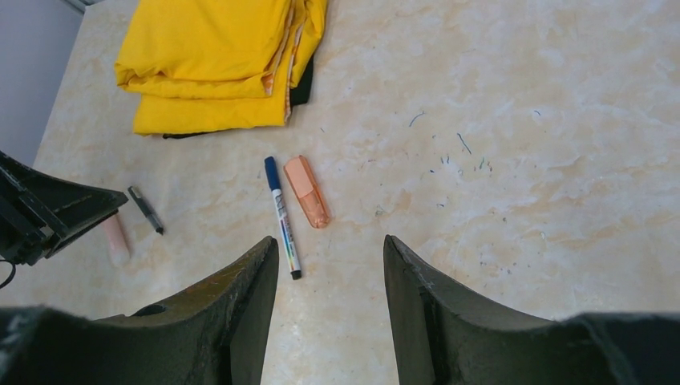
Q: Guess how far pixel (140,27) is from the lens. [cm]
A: 46.8 centimeters
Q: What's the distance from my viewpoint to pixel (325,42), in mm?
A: 423 millimeters
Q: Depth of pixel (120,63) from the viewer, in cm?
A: 45.8 centimeters
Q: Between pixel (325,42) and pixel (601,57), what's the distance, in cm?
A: 28.4 centimeters
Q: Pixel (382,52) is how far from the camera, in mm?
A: 386 millimeters
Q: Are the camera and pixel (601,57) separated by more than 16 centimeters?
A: Yes
